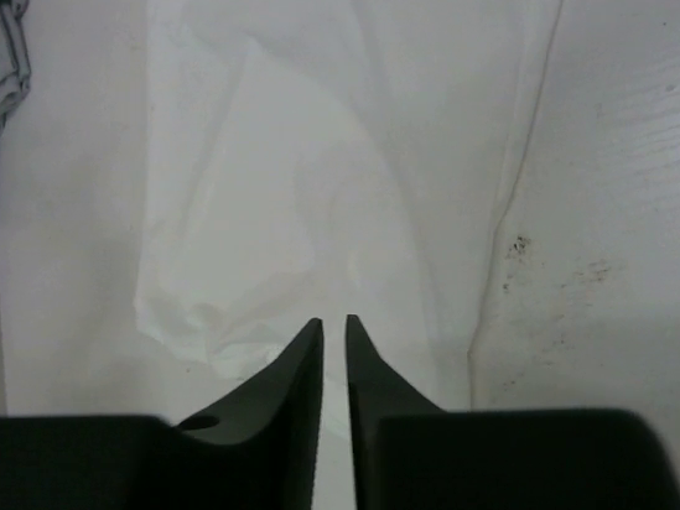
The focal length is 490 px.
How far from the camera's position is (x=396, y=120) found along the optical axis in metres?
0.24

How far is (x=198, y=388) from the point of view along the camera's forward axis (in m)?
0.35

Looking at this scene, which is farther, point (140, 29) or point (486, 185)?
point (140, 29)

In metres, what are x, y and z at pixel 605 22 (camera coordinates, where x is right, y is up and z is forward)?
(0.098, 0.085, 0.177)

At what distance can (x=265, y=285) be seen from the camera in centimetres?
30.3

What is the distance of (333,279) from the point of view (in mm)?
266

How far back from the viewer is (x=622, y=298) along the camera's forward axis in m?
0.17

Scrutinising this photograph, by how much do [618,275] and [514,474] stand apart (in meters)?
0.17

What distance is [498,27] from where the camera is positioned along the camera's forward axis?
0.20m

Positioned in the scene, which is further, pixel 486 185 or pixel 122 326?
pixel 122 326

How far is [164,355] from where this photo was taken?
1.262 feet

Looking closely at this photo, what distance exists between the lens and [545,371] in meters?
0.19

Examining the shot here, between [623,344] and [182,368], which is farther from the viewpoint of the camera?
[182,368]

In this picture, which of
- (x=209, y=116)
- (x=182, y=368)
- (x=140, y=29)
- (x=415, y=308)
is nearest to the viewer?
(x=415, y=308)

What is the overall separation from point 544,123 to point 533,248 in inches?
1.96

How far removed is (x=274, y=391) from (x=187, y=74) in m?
0.32

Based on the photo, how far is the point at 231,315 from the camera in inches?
12.84

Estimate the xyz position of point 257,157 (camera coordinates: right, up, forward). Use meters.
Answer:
(-0.052, 0.060, 0.306)

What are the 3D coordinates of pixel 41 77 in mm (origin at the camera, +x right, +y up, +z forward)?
(-332, 198, 548)

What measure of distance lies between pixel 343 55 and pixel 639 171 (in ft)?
0.52

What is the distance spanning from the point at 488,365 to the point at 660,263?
3.07 inches

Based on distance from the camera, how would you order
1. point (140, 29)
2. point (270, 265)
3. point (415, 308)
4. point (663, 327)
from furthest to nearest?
point (140, 29), point (270, 265), point (415, 308), point (663, 327)

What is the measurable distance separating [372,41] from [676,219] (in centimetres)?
16.1
